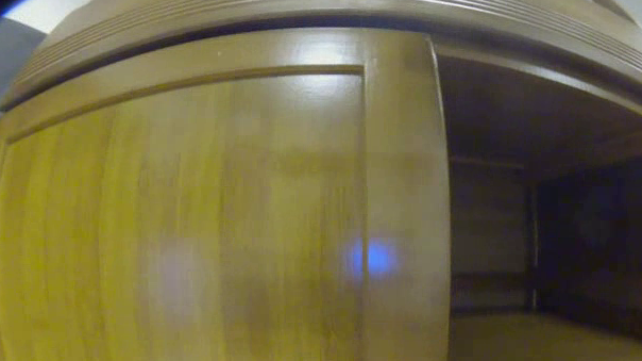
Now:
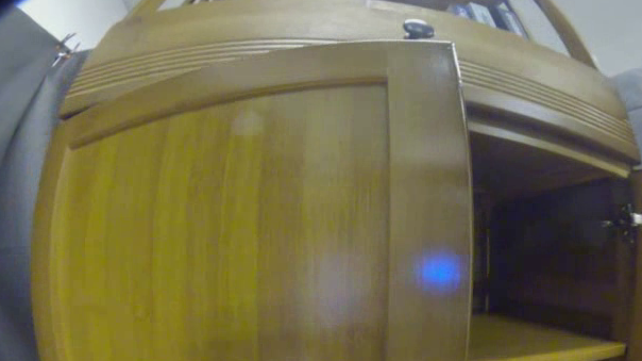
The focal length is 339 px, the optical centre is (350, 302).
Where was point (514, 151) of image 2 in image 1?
[573, 103]
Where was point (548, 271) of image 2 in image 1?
[613, 263]
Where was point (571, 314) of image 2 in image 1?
[640, 319]
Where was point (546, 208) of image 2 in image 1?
[608, 186]
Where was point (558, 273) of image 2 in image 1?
[625, 266]
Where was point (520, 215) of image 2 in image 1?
[576, 196]
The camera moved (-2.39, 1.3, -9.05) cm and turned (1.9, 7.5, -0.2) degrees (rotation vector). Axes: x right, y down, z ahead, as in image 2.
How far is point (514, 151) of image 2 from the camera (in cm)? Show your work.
Match in image 1: (573, 103)
Lens distortion: too large to triangulate
Depth ≈ 29.5 cm
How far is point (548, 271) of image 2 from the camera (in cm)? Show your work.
Match in image 1: (613, 263)
Lens distortion: too large to triangulate
Depth ≈ 46.7 cm
